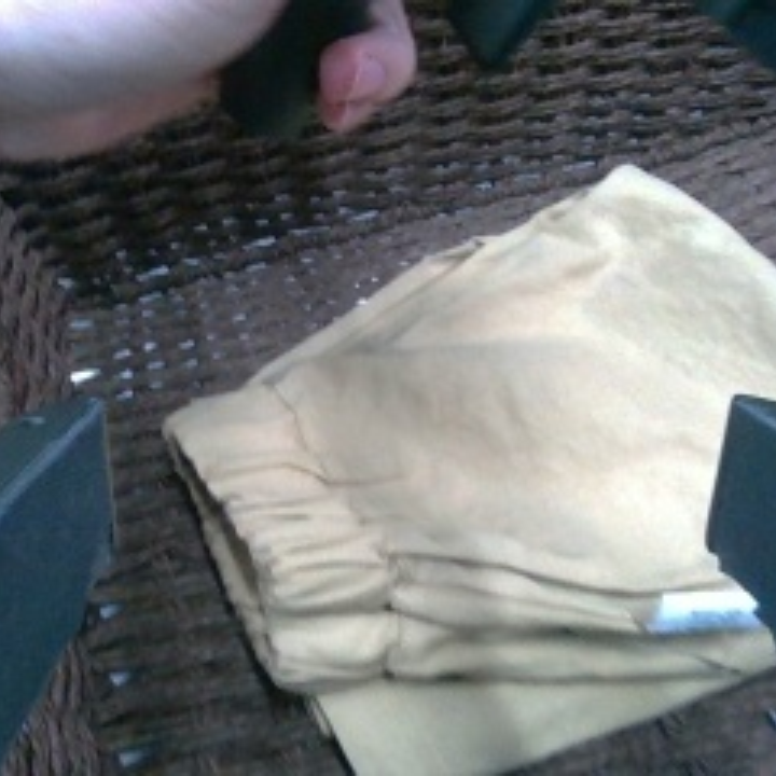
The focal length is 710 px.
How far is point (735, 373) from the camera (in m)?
0.233
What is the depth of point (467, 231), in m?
0.316
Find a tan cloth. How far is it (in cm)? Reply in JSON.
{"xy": [454, 467], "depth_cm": 23.2}
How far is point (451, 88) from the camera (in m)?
0.284
